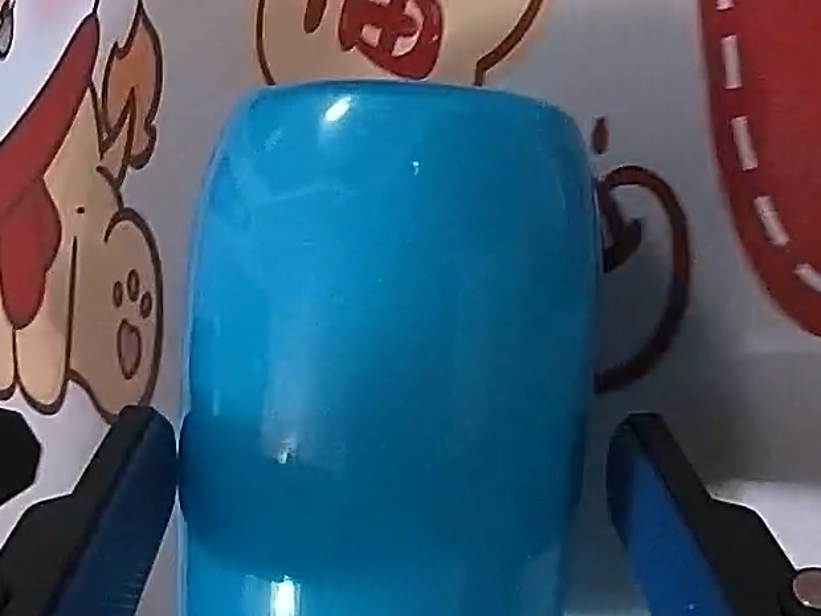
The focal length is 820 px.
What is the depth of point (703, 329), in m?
0.13
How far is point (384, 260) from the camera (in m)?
0.10
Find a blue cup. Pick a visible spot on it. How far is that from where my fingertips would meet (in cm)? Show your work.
Where the fingertips would meet: at (398, 453), depth ~ 12.9 cm
Blue cup: at (395, 248), depth ~ 9.9 cm
Forward = object depth - fingertip depth = 9.9 - 12.9 = -3.0 cm
Right of the fingertips ~ -0.1 cm
Down from the fingertips ~ -3.4 cm
Total distance = sqrt(forward**2 + right**2 + down**2) = sqrt((-3.0)**2 + (-0.1)**2 + (-3.4)**2) = 4.5 cm
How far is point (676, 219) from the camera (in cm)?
13.0
